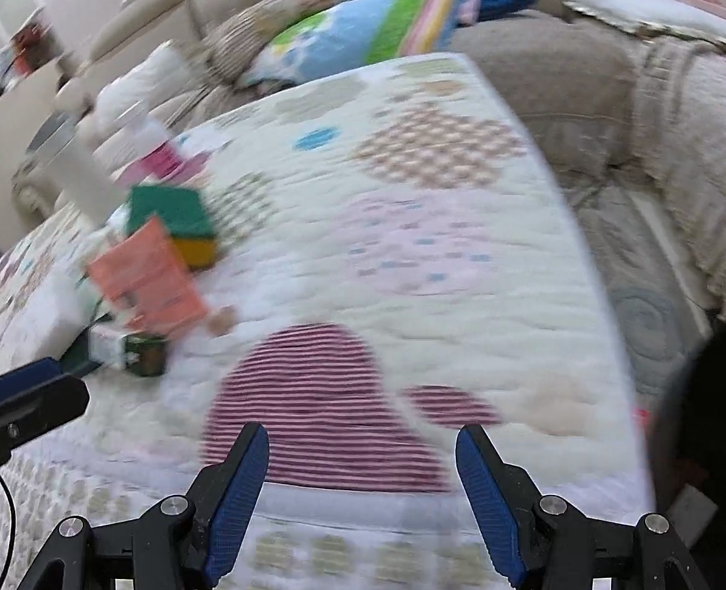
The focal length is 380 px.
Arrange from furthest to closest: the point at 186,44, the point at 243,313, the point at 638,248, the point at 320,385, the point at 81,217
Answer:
the point at 186,44 > the point at 638,248 > the point at 81,217 > the point at 243,313 > the point at 320,385

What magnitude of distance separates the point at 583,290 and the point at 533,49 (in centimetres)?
89.5

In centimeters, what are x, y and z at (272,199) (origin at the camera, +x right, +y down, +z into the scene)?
(-7.1, -7.7, 28.7)

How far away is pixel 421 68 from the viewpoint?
1.292 ft

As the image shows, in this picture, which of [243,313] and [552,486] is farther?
[243,313]

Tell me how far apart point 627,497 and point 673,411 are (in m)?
0.055

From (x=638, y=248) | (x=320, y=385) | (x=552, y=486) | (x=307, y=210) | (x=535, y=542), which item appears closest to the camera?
(x=535, y=542)

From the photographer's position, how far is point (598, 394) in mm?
132

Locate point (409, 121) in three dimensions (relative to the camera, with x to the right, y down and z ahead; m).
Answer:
(0.041, -0.154, 0.307)

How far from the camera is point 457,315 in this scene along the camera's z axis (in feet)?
0.573

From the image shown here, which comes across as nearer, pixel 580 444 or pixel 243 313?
pixel 580 444

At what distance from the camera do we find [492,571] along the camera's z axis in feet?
0.333

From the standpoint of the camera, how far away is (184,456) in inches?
6.56

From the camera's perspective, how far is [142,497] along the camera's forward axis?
6.16 inches

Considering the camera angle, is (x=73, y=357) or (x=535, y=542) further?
(x=73, y=357)

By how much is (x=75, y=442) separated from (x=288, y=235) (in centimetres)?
21.7

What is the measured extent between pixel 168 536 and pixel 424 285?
160 mm

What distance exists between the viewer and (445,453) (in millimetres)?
136

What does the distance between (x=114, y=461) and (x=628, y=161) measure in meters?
1.243

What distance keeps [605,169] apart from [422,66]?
793 millimetres

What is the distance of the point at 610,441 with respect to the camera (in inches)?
4.68

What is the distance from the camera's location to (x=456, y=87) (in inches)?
13.16

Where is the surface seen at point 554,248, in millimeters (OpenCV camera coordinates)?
(104, -28, 185)
